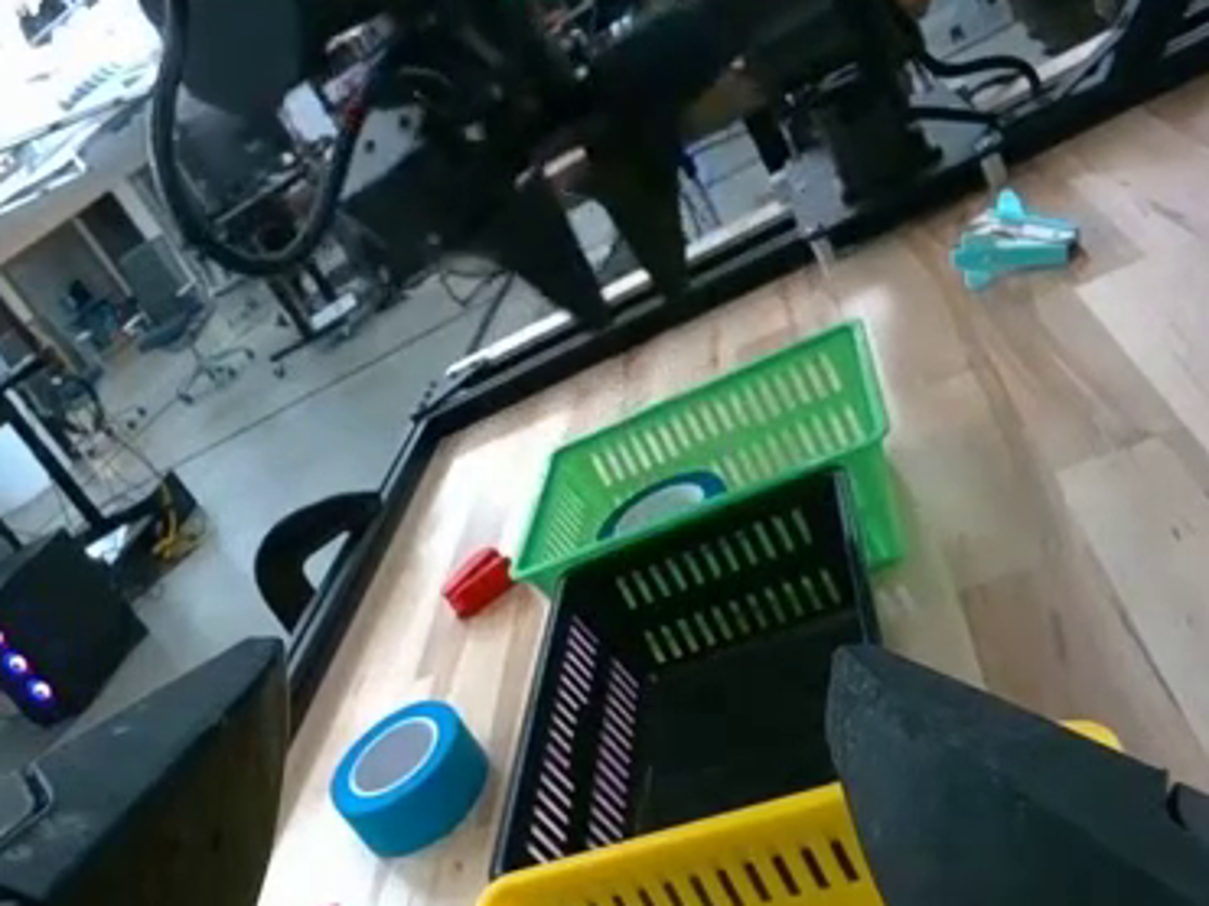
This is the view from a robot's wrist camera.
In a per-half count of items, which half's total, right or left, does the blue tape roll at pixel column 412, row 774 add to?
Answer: left
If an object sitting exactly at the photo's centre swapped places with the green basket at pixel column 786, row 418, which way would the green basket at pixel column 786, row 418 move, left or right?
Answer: left
